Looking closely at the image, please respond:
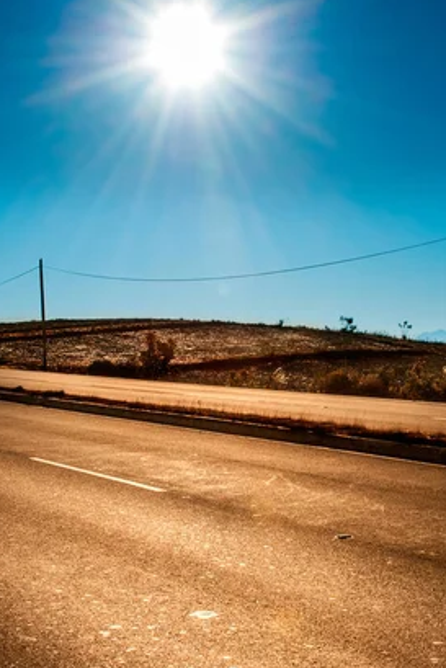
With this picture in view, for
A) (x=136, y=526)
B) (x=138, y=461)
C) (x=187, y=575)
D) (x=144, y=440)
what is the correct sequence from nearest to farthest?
(x=187, y=575)
(x=136, y=526)
(x=138, y=461)
(x=144, y=440)

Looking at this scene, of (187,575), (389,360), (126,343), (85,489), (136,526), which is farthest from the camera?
(126,343)

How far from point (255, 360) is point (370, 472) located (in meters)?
38.1

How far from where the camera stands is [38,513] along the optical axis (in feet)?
23.7

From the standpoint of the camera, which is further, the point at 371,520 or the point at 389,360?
the point at 389,360

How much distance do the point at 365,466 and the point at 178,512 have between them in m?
3.71

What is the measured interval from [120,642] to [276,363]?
42316 mm

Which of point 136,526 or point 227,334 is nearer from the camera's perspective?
point 136,526

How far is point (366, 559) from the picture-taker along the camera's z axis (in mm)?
5635

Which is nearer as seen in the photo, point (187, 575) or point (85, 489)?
point (187, 575)

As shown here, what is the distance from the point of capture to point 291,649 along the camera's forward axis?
155 inches

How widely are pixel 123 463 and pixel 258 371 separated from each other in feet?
103

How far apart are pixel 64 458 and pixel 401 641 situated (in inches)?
292

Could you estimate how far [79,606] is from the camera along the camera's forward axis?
4.64m

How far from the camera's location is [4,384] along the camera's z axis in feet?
89.9

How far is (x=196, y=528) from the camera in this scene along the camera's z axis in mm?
6620

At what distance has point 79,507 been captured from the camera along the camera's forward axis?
7519mm

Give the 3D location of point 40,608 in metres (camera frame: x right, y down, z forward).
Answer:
(-1.15, 1.73, 4.62)

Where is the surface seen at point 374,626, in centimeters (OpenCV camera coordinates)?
(90, 173, 426)

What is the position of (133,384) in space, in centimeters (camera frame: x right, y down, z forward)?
(-355, 203, 2943)

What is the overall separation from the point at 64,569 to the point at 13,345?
6092 centimetres

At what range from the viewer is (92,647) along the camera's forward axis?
399cm

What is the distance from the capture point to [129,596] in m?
4.81
